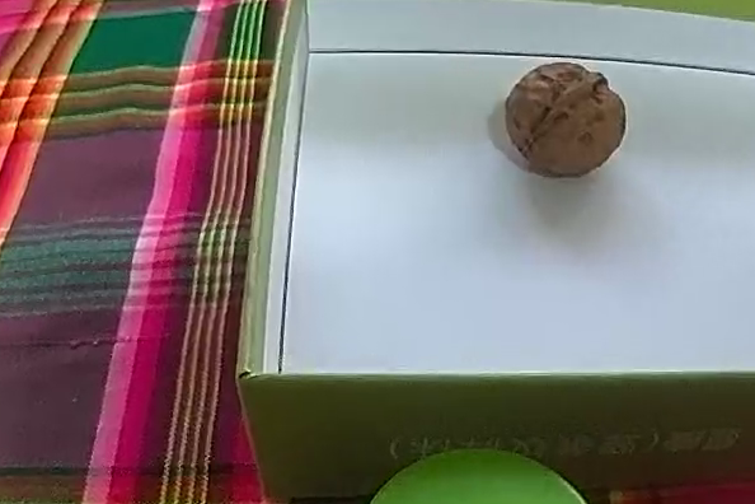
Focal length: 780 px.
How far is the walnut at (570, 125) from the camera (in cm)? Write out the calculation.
Real size ≈ 2.7 cm
Edges: (530, 73), (600, 165)
Size in the image = sqrt((600 - 530)^2 + (165 - 73)^2) = 116 px
Distance from the camera = focal length * real size / size in the image = 780 * 2.7 / 116 = 18.2 cm
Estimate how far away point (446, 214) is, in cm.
17.8
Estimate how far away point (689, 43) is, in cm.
21.8
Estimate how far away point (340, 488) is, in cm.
13.2
